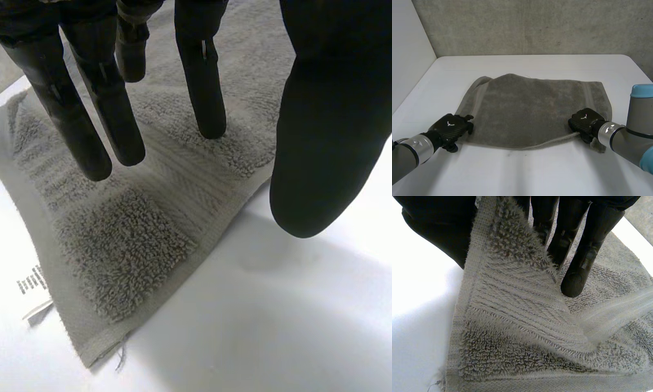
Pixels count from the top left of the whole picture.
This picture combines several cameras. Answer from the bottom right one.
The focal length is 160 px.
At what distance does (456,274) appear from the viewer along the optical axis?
0.13 metres

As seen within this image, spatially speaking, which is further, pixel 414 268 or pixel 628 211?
pixel 628 211

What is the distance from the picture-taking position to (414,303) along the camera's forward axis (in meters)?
0.10

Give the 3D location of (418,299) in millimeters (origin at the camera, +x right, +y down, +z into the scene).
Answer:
(-69, 5, 108)

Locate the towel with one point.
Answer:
(514, 318)

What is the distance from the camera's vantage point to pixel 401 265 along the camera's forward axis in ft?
0.37

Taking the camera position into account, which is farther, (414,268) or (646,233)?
(646,233)

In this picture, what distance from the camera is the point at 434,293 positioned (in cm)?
11.4

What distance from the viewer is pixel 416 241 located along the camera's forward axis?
0.13m

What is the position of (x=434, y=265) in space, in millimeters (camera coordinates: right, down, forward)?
(-67, -21, 124)

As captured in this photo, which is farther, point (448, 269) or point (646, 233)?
point (646, 233)

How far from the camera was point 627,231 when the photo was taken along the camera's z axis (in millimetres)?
479

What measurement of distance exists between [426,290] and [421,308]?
1.4cm

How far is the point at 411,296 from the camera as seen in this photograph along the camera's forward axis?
0.11 meters

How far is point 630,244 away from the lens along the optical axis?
43.2 cm

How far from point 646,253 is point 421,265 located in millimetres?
555
